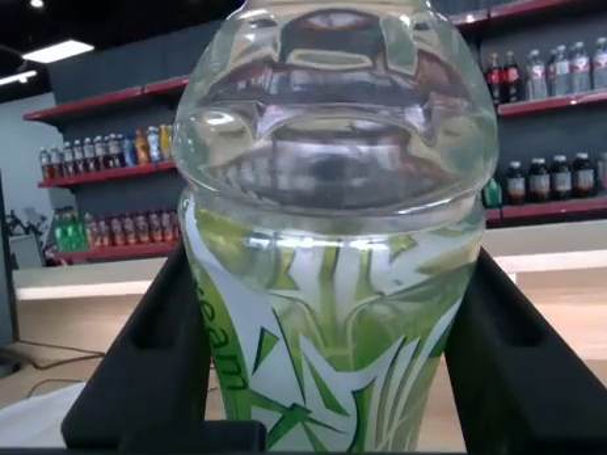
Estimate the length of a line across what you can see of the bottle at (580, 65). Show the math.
Actual span ≈ 20.4 cm
Edges: (579, 42), (582, 92)
Span in the image = √((582 − 579)² + (92 − 42)²) = 50 px
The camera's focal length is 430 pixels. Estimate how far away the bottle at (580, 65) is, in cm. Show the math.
Depth = focal length × actual span ÷ span in the image = 430 × 20.4 ÷ 50 = 175.4 cm
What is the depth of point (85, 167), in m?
2.053
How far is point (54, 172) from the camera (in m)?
2.038
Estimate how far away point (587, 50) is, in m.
1.698
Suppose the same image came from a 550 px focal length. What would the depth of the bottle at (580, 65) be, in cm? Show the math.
Depth = focal length × actual span ÷ span in the image = 550 × 20.4 ÷ 50 = 224.4 cm
